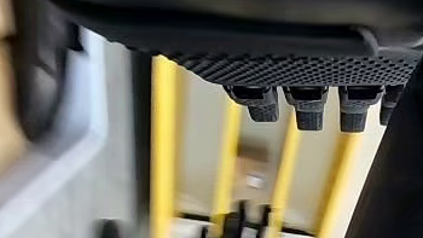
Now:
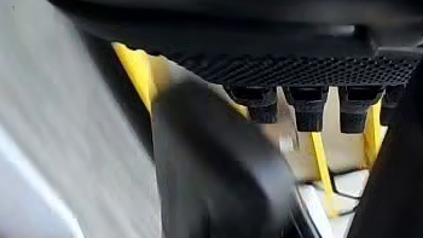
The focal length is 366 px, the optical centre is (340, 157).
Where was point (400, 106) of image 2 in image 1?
on the gripper
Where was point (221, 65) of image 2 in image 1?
on the gripper
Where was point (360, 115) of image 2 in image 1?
on the gripper
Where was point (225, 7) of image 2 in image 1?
on the gripper
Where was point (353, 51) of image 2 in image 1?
on the gripper
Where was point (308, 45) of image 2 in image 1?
on the gripper
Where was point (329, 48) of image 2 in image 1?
on the gripper
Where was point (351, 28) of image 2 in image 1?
on the gripper
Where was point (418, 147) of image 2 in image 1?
on the gripper
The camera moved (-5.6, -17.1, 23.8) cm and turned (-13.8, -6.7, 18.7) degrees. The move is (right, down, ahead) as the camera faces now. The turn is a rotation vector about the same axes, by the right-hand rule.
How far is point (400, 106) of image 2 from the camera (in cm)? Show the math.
In image 1: it moves with the camera, so can't triangulate
Depth by eye ~ 7.7 cm
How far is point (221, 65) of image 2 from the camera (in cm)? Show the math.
In image 1: it moves with the camera, so can't triangulate
Depth by eye ~ 8.0 cm
